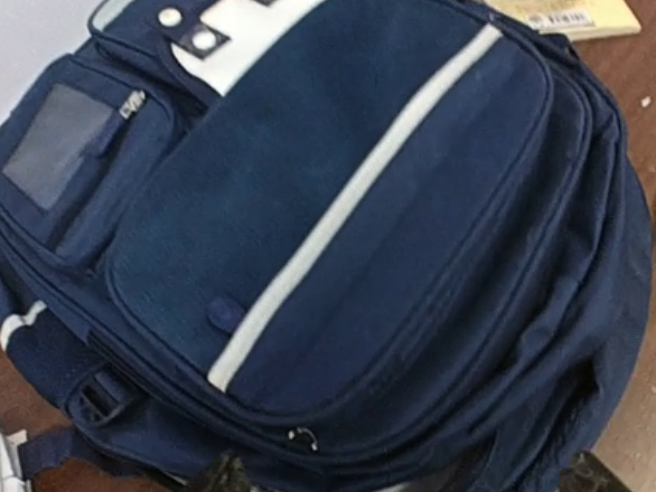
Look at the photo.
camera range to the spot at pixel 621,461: 21.2 cm
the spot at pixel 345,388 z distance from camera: 19.4 cm
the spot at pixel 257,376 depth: 20.5 cm
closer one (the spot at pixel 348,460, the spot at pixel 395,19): The spot at pixel 348,460
